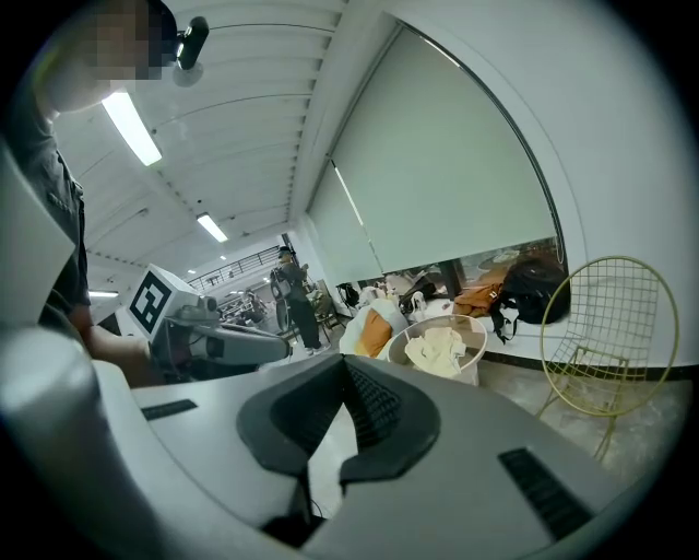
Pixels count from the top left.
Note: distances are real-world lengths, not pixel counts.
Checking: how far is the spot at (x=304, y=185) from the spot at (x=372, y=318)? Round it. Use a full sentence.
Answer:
The Euclidean distance from the spot at (x=304, y=185) to the spot at (x=372, y=318) measures 8ft.
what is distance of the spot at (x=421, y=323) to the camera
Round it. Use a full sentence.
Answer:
By my estimate, the spot at (x=421, y=323) is 4ft from the camera.
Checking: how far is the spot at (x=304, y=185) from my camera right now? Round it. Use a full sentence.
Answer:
The camera's distance to the spot at (x=304, y=185) comes out to 9ft.
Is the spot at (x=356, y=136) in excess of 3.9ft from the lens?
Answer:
Yes
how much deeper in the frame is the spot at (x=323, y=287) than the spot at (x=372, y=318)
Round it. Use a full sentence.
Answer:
Subtracting the depth of the spot at (x=372, y=318) from that of the spot at (x=323, y=287) gives 8ft.
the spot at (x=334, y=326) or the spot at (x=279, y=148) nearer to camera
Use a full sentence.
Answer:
Of the two, the spot at (x=334, y=326) and the spot at (x=279, y=148), the one nearest the camera is the spot at (x=279, y=148).
